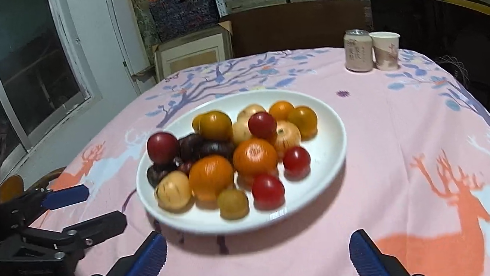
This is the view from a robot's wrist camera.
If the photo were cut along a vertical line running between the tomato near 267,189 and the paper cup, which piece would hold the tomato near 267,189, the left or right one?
Left

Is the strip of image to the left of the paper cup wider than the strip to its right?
Yes

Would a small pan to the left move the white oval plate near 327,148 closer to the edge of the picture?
Yes

